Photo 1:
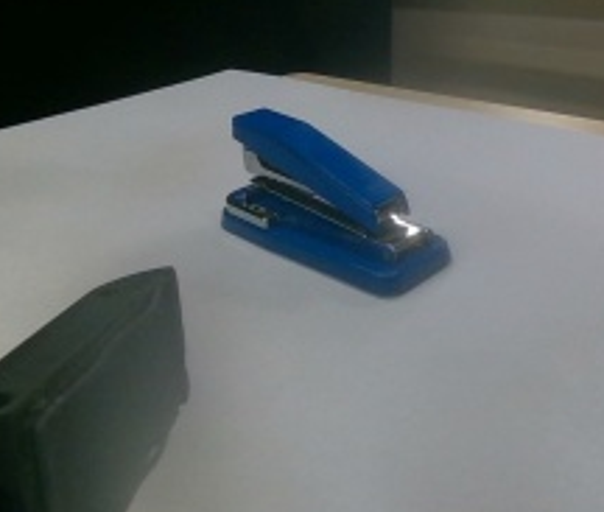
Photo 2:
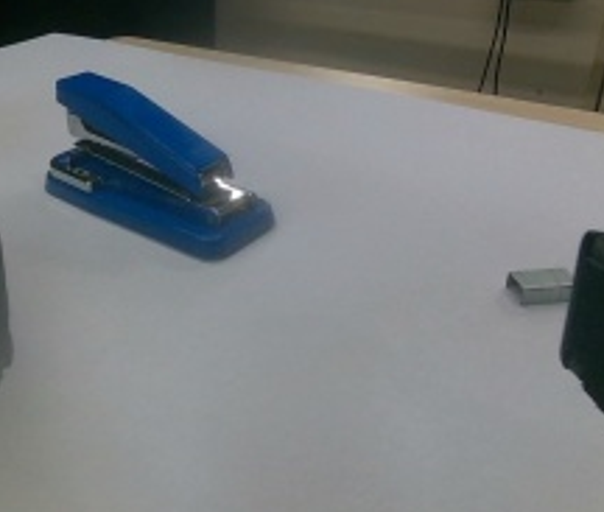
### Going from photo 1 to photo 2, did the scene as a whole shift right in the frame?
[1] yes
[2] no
[2] no

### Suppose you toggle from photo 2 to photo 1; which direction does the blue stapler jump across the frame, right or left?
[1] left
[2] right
[2] right

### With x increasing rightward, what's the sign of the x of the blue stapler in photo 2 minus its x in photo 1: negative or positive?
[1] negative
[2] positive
[1] negative

